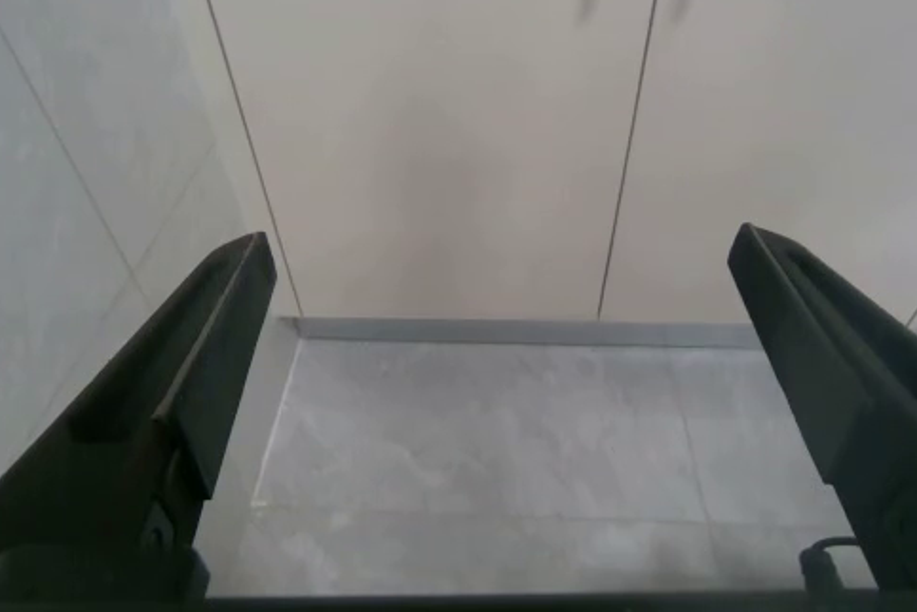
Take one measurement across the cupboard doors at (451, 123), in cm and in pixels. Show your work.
Real size ≈ 36.7 cm
Edges: (245, 123), (631, 123)
Size in pixels = 631 − 245 = 386 px
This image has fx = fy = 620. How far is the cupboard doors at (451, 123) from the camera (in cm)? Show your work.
Distance from the camera = focal length × real size / size in pixels = 620 × 36.7 / 386 = 58.9 cm
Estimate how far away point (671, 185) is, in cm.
62.5
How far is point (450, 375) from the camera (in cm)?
81.4
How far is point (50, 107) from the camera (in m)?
0.420
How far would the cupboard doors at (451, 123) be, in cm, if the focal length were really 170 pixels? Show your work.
Distance from the camera = focal length × real size / size in pixels = 170 × 36.7 / 386 = 16.2 cm
